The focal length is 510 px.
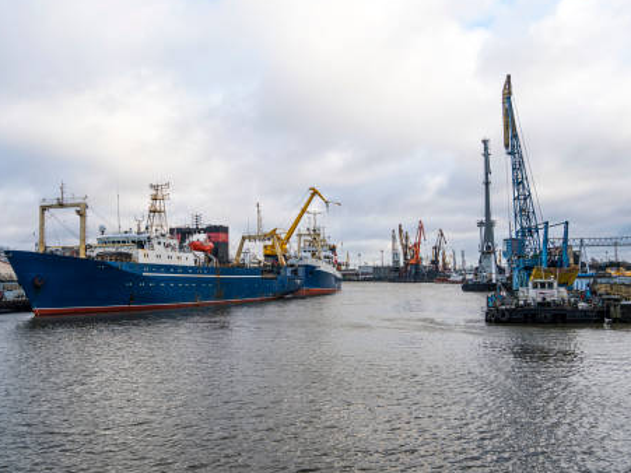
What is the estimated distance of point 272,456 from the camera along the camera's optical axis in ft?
44.5

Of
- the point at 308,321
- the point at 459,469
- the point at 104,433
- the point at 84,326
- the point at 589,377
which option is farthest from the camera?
the point at 308,321

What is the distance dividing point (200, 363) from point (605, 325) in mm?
33934

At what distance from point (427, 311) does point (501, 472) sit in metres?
52.5

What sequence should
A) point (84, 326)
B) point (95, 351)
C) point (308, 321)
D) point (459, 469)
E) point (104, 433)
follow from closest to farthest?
point (459, 469) < point (104, 433) < point (95, 351) < point (84, 326) < point (308, 321)

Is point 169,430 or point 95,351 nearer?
point 169,430

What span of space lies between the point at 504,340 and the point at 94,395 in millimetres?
25498

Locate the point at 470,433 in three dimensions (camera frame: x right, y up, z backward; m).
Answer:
(4.61, -5.85, -15.35)

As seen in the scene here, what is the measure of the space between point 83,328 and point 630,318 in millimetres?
45768

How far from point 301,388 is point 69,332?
25.5 m

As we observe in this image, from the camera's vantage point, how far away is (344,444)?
14457mm

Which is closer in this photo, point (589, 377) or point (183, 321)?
point (589, 377)

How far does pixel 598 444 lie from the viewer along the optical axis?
47.2 feet

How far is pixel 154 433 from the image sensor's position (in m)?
15.5

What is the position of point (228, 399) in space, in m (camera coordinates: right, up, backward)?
(-3.25, -6.11, -19.23)

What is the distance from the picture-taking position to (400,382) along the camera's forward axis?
2186cm

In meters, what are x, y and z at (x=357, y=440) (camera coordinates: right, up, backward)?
(1.20, -5.84, -14.78)

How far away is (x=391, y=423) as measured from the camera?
53.3 feet

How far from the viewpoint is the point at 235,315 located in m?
55.1

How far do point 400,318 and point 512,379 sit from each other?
31278 millimetres

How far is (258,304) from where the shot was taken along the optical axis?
7662 centimetres

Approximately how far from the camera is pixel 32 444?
14709mm

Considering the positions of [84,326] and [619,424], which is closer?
[619,424]
